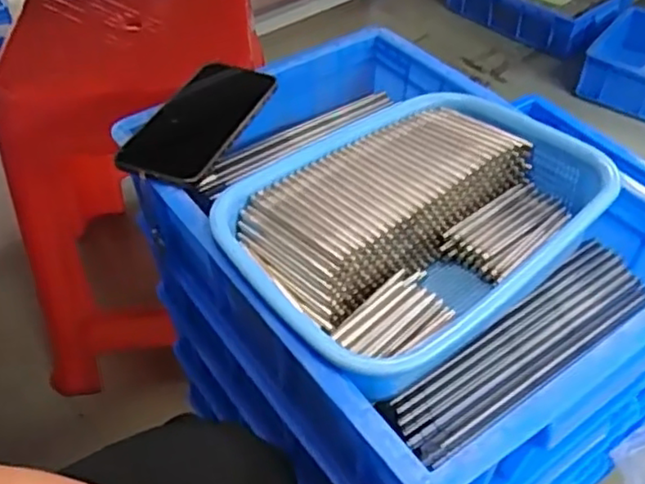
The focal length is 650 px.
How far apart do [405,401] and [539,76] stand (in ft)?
4.449

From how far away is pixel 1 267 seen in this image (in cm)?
108.4

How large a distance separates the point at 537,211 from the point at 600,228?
0.050 meters

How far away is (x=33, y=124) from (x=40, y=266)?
0.213 meters

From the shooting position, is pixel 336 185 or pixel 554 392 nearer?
pixel 554 392

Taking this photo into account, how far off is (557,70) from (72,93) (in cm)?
127.9

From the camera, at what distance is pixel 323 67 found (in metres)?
0.648

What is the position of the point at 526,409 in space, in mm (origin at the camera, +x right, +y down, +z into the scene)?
(116, 95, 371)

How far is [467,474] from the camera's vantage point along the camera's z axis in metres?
0.345

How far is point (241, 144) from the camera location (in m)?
0.625

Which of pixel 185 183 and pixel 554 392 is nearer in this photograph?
pixel 554 392

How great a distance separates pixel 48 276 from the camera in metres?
0.835

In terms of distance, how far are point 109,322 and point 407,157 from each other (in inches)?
20.11

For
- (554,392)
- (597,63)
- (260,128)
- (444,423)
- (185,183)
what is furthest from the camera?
(597,63)

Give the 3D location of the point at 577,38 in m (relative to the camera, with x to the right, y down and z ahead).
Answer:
(0.631, -0.503, 1.612)

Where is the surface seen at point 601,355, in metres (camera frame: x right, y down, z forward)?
(0.170, 0.069, 0.396)

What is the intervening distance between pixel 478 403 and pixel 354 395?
4.45 inches

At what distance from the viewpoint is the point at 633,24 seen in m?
1.589

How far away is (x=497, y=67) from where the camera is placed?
1631 mm

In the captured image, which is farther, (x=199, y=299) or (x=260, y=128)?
(x=260, y=128)

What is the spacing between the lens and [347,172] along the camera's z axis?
0.521 meters

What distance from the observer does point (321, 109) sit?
2.244 ft

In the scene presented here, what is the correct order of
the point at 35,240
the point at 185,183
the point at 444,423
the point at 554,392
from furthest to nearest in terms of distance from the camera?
the point at 35,240 → the point at 185,183 → the point at 444,423 → the point at 554,392
